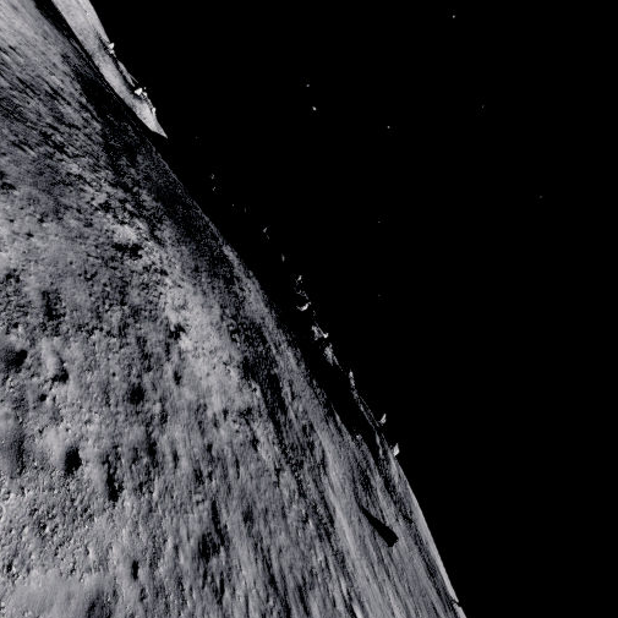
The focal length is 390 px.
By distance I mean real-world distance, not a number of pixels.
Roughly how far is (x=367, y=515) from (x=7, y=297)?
36843 mm

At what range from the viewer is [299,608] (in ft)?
41.8

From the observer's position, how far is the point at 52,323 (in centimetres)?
857

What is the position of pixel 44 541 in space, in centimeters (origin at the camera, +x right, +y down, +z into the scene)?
(-346, 301, 534)

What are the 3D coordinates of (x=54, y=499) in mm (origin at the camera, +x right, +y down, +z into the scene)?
(-3701, 2741, 5888)

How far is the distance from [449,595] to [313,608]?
57211 millimetres

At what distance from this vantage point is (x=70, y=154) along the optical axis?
17705mm

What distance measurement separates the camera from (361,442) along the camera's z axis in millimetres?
57284

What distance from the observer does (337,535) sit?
24596mm

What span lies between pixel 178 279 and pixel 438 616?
1726 inches

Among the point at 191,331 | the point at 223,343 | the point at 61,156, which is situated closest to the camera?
the point at 61,156

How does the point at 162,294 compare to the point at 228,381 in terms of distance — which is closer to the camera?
the point at 162,294

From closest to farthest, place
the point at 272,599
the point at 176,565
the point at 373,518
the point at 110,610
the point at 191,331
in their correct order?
the point at 110,610, the point at 176,565, the point at 272,599, the point at 191,331, the point at 373,518

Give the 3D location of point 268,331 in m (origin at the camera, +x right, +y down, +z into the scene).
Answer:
(-4.47, 2.23, 42.92)

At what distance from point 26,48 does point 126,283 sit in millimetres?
19752

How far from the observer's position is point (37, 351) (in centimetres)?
749

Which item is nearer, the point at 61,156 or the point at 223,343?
the point at 61,156

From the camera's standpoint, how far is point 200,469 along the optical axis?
11.7 metres

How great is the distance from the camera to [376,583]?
2715 cm

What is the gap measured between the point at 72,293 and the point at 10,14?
26.4 meters

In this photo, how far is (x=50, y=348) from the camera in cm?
800

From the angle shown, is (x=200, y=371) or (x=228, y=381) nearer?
(x=200, y=371)

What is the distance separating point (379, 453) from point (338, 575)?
44122 millimetres
